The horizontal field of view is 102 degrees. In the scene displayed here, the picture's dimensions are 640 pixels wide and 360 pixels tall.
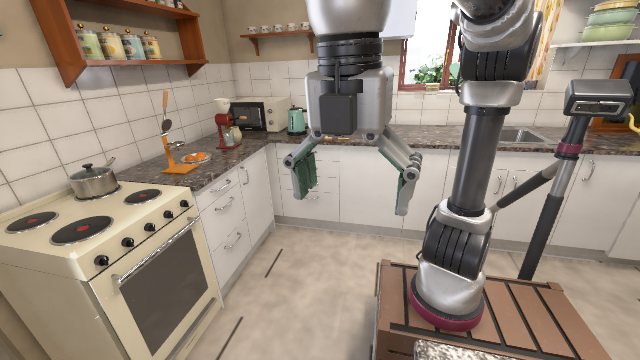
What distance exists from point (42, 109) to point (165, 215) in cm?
76.7

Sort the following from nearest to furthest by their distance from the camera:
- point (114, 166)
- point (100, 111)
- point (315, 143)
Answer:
point (315, 143) → point (100, 111) → point (114, 166)

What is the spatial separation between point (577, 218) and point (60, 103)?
10.508ft

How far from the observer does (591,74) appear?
1933 mm

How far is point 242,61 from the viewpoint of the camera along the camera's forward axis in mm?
2553

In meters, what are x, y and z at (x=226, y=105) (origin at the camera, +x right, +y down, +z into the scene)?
(-0.660, -0.526, 1.827)

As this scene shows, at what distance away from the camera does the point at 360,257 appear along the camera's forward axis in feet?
6.97

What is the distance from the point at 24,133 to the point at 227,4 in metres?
1.92

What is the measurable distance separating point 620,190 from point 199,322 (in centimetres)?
273.5

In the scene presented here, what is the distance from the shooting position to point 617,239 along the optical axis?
180.7 cm

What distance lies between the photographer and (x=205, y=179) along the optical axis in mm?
1418

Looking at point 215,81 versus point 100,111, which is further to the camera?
point 215,81

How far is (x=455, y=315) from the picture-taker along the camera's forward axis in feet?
2.05

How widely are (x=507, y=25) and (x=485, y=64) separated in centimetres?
11.3

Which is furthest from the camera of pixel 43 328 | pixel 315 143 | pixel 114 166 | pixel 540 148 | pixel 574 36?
pixel 574 36

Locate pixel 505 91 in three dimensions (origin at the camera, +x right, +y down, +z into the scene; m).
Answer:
(0.321, -0.153, 0.448)

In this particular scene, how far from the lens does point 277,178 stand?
7.584ft

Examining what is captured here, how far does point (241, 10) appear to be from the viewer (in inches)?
93.05

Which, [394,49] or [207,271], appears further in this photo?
[394,49]

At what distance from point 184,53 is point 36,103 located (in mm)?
1045

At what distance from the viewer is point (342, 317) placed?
5.352 feet

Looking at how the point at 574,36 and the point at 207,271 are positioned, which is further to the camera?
the point at 574,36

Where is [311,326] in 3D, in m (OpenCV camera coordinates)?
(-0.052, 0.897, 1.584)
